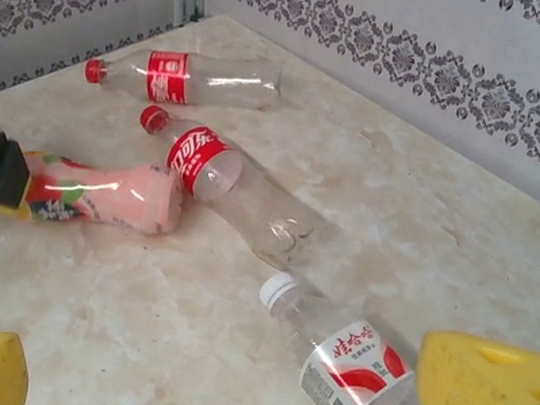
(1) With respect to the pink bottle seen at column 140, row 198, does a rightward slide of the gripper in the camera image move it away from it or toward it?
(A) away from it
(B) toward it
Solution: A
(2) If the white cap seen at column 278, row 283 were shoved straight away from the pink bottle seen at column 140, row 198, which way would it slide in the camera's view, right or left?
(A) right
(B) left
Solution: A
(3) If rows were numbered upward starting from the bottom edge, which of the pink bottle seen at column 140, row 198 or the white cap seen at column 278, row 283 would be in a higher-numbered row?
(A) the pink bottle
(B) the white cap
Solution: A
